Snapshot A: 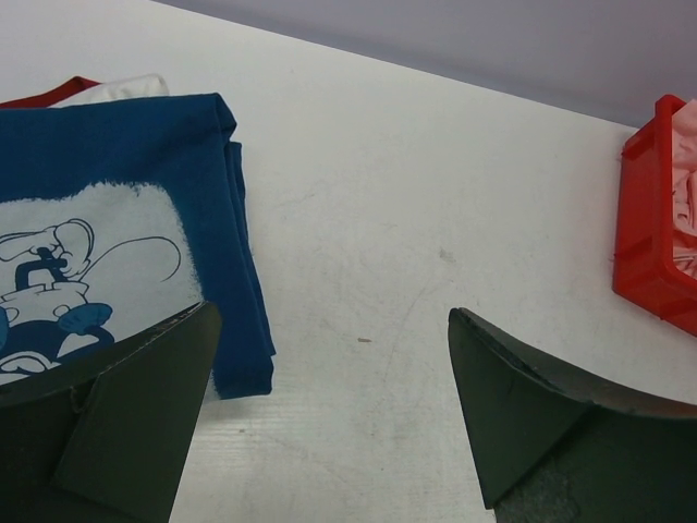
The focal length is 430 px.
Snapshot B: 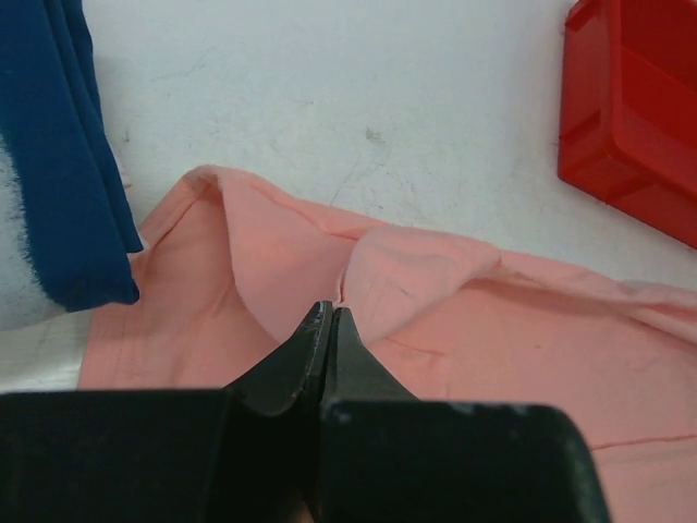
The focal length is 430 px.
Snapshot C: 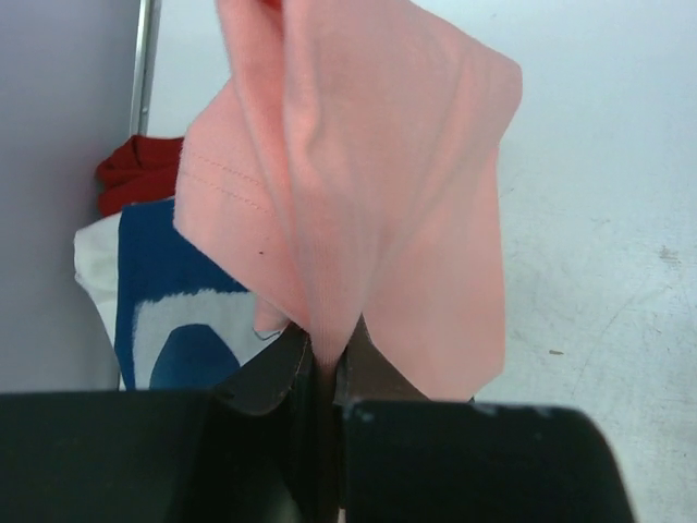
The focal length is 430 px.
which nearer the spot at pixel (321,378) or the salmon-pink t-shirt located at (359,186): the spot at pixel (321,378)
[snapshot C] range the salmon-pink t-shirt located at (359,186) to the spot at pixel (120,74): 0.390 m
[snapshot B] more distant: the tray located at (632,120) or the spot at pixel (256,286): the tray located at (632,120)
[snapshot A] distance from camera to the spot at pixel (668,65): 0.570 m
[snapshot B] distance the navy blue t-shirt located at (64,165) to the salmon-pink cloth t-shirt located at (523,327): 0.340 m
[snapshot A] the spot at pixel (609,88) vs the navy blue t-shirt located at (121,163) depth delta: 0.348 m
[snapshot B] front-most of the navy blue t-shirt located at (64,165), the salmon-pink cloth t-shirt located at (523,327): the navy blue t-shirt
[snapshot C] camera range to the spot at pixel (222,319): 0.285 m
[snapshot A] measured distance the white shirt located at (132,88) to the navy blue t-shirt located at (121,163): 0.069 m
